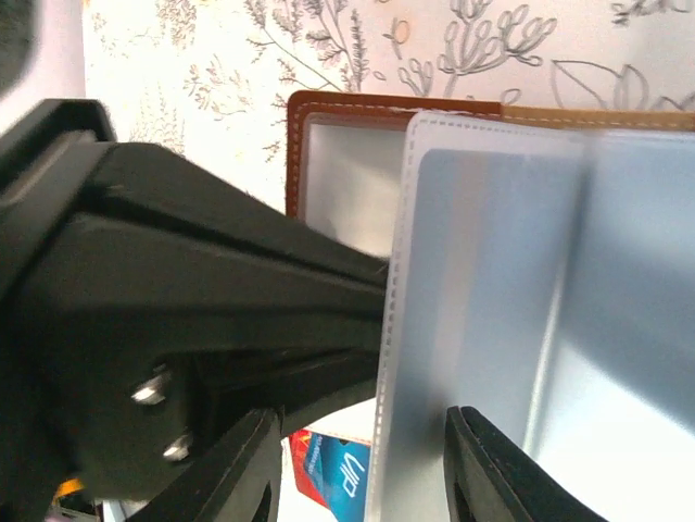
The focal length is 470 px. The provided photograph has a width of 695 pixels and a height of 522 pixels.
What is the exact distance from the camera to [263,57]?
0.221 meters

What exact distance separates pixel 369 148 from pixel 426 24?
0.056m

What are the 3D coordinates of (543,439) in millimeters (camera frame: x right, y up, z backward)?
(52, -47, -120)

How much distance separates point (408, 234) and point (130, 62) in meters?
0.408

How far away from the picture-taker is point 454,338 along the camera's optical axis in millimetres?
91

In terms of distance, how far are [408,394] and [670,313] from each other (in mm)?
55

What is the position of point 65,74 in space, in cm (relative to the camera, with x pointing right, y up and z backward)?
(-33.3, 22.1, -55.8)

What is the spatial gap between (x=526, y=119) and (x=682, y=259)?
0.166 feet

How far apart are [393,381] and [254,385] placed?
41 mm

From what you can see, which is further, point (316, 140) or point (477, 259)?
point (316, 140)

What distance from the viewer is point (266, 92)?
0.730ft

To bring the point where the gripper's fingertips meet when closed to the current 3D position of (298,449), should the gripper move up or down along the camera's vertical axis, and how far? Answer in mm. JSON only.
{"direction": "down", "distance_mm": 63}

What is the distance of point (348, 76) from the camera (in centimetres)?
17.4

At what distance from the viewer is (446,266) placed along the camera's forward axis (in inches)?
3.30

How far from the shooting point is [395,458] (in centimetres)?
8.9

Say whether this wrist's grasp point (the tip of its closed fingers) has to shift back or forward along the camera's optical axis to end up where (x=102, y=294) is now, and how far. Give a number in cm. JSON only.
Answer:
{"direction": "back", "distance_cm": 2.6}

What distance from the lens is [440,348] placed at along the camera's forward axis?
89 mm

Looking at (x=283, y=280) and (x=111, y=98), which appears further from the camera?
(x=111, y=98)

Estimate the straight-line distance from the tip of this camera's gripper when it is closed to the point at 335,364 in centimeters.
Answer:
1.8

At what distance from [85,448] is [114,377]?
2.2 cm

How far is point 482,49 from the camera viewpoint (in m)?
0.127

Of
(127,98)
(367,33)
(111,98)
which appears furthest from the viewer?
(111,98)

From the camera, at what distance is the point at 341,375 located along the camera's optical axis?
0.104m

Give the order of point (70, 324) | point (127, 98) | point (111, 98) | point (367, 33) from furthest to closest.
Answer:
point (111, 98), point (127, 98), point (367, 33), point (70, 324)

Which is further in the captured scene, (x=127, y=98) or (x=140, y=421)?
(x=127, y=98)

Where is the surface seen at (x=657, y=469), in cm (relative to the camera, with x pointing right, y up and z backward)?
(6.7, -4.5, -9.8)

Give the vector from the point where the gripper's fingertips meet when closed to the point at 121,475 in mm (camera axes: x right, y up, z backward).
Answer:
(-51, -9, 0)
